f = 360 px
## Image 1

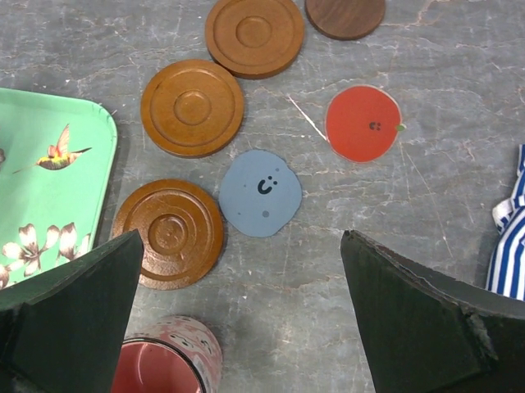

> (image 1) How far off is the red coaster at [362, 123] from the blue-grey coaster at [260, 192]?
133 mm
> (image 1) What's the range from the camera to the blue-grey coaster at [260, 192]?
Roughly 362 mm.
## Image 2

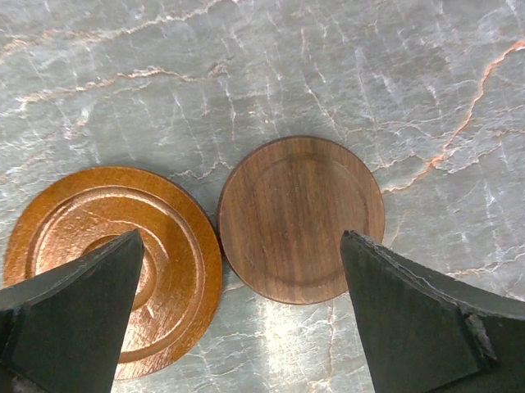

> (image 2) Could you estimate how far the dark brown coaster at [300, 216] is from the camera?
Estimated at 188 mm.
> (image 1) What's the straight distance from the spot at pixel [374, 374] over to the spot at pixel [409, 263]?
39 mm or so.
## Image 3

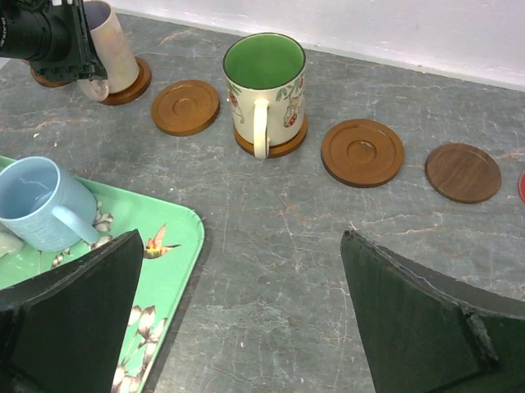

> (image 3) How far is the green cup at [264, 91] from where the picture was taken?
408 mm.
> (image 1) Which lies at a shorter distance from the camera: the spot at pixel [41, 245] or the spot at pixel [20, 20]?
Should be the spot at pixel [41, 245].
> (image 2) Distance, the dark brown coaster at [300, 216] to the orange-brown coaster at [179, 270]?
About 69 mm, straight-line.
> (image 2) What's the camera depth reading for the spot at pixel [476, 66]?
Looks like 204 mm.
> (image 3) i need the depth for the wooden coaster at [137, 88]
I'd say 582 mm.
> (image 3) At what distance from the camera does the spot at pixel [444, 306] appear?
Looks like 75 mm.
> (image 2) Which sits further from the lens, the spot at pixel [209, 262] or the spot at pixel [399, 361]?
The spot at pixel [209, 262].
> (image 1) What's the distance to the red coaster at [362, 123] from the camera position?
The depth is 382 mm.
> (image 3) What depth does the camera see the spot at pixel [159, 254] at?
444 mm or so.
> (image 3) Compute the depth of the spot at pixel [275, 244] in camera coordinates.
It's 444 mm away.
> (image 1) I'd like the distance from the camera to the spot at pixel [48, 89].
About 381 mm from the camera.
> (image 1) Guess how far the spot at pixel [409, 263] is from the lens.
The camera is 107 mm from the spot at pixel [409, 263].
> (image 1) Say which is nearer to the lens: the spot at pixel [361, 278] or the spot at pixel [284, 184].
The spot at pixel [361, 278].
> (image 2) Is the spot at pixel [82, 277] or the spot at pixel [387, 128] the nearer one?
That's the spot at pixel [82, 277].
